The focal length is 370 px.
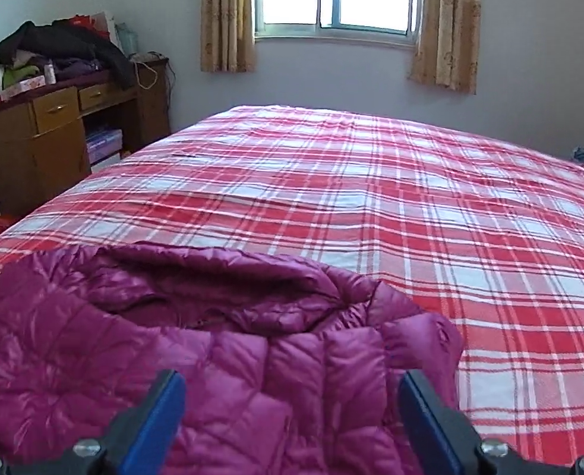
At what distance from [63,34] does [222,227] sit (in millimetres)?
1863

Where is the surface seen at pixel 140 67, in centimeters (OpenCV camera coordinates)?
(-88.0, -103.2, 187.8)

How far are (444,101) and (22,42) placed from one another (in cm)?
226.8

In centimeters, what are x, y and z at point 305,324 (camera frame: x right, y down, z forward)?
(1.1, 7.1, 29.5)

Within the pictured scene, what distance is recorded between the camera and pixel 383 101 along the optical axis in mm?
1958

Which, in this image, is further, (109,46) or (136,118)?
(136,118)

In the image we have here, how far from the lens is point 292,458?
0.20 metres

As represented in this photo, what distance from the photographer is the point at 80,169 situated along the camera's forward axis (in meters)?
1.61

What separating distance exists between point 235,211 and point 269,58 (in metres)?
1.81

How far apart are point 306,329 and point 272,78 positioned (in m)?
2.05

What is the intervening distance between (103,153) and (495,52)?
2.21 meters

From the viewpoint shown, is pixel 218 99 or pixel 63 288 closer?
pixel 63 288

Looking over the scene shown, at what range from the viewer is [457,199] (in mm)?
608

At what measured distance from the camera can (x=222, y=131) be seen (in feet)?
3.15

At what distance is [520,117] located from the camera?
5.606 feet

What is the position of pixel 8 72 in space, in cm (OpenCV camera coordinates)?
(-140.6, -89.1, 129.3)

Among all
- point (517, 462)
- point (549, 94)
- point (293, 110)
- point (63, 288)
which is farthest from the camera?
point (549, 94)

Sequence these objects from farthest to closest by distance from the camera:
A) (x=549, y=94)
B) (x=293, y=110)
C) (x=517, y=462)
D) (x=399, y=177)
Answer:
(x=549, y=94)
(x=293, y=110)
(x=399, y=177)
(x=517, y=462)

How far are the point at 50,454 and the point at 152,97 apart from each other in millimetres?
2271

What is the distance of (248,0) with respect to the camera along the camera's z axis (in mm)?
1817

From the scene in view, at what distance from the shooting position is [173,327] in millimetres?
276

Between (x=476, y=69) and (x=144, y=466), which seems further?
(x=476, y=69)

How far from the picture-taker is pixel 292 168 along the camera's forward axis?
70.4 centimetres
